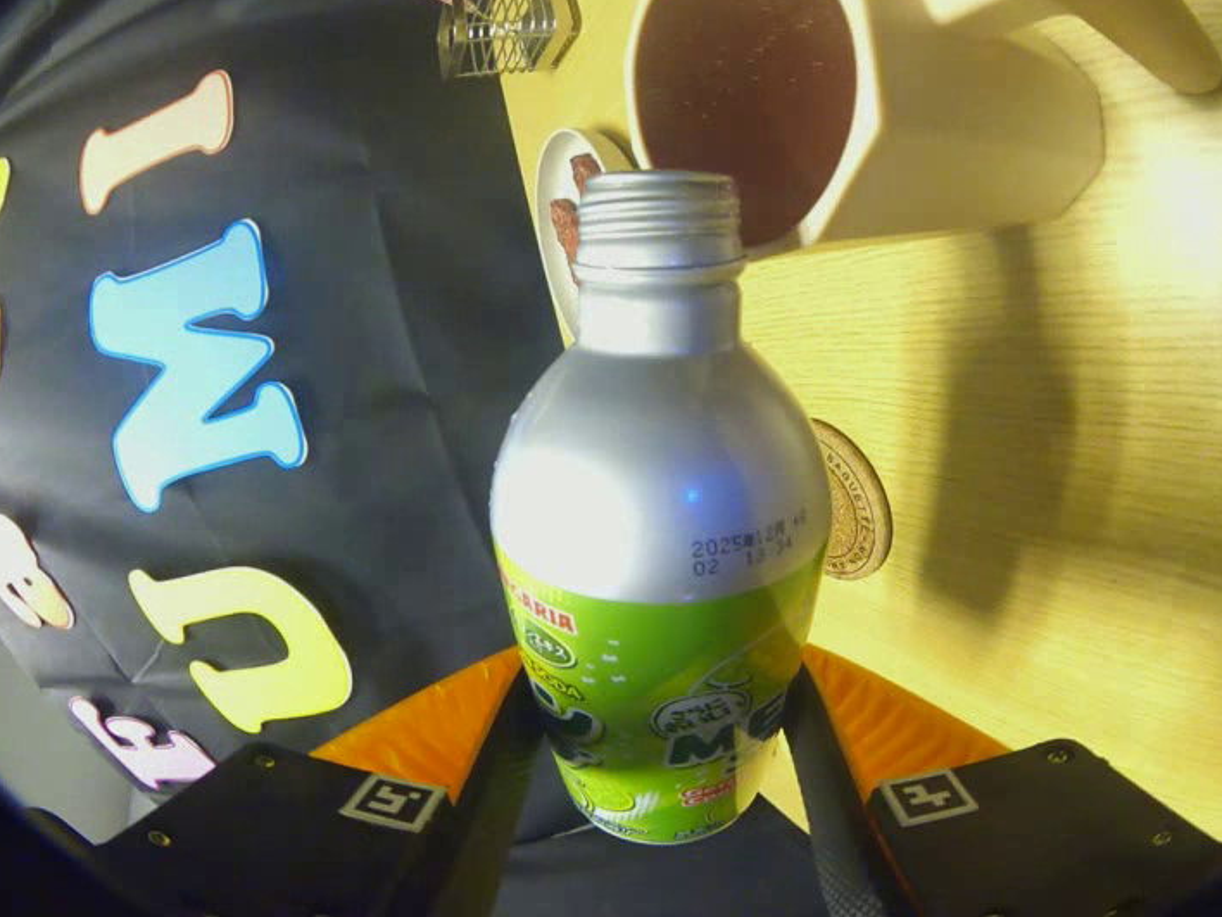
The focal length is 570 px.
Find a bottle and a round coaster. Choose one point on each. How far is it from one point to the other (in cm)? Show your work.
Bottle: pixel (658, 468), depth: about 8.1 cm
Round coaster: pixel (858, 546), depth: about 26.6 cm
Difference in the image plane: about 11.5 cm
Depth difference = 26.6 - 8.1 = 18.5 cm
Straight-line distance = sqrt(difference in the image plane^2 + depth difference^2) = sqrt(11.5^2 + 18.5^2) = 21.8 cm
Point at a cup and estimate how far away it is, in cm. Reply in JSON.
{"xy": [912, 144], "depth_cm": 6.7}
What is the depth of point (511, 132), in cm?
60.3
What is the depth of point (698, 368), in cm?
8.6
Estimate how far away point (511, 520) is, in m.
0.090
